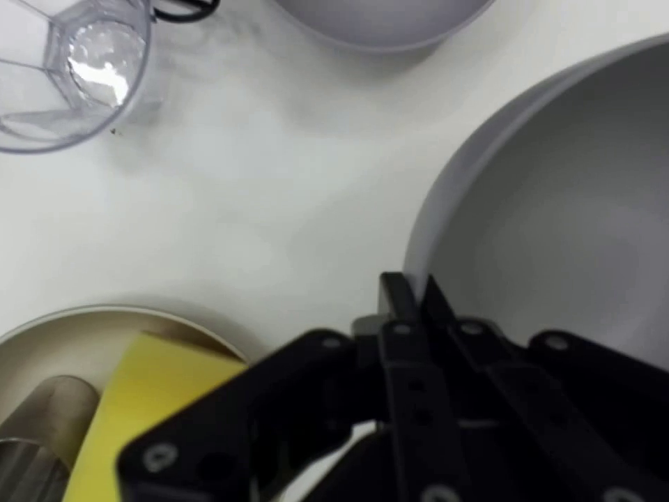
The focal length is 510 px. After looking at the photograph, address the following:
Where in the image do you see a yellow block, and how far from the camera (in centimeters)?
(148, 404), 24.2 centimeters

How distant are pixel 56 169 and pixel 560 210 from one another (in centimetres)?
29.4

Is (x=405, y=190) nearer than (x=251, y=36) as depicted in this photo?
No

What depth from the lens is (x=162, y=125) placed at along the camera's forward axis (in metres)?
0.327

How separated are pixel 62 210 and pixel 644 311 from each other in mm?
334

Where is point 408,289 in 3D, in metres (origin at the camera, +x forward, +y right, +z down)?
(0.155, 0.022, 0.012)

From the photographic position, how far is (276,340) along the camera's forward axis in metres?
0.376

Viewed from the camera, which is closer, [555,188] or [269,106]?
[555,188]

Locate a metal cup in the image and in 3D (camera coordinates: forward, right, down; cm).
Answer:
(49, 415), at (29.6, -16.8, 9.7)

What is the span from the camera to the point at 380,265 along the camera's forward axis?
374mm

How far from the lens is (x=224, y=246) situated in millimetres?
353

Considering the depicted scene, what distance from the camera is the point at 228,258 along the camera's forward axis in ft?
1.166

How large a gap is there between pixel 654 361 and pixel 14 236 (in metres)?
0.368

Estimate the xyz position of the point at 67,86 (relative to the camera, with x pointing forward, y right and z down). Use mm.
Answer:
(310, -165, -102)

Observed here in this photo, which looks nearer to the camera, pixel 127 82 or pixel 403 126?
pixel 127 82

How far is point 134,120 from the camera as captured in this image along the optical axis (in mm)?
324

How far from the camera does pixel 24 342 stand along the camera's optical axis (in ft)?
1.031

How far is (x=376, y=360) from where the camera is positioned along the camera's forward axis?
0.123 metres

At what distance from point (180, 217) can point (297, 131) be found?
0.324ft
